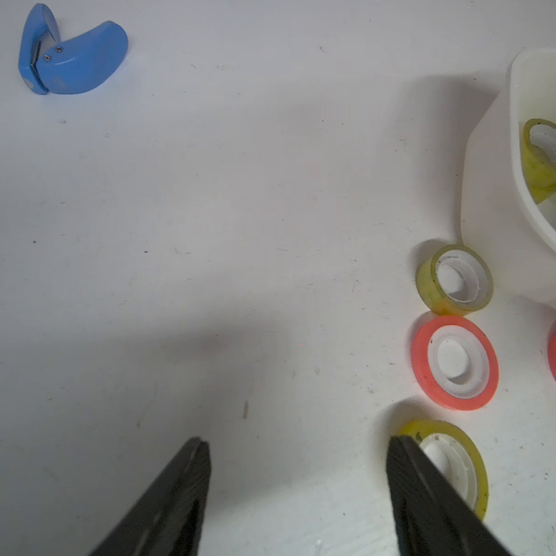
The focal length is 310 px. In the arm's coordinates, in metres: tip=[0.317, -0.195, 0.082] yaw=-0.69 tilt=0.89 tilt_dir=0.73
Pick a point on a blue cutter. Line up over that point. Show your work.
Blue cutter: at (60, 66)
Where the gripper would land: (275, 435)
Offset right in the image: about -0.143 m
Offset up in the image: about 0.196 m
Image right, in the arm's axes = (cos(yaw), sin(yaw)) = (cos(-0.69), sin(-0.69)) = (0.771, -0.637)
Image up, in the arm's axes = (-sin(yaw), cos(yaw)) = (0.637, 0.771)
Move = offset right * image right + offset up * image up = -0.143 * (0.771, -0.637) + 0.196 * (0.637, 0.771) = (0.015, 0.242) m
Goal = tip + move = (0.317, -0.195) + (0.015, 0.242) = (0.332, 0.047) m
Distance to move = sqrt(0.015^2 + 0.242^2) = 0.242 m
Already lined up (within 0.02 m)? 0.242 >= 0.02, so no
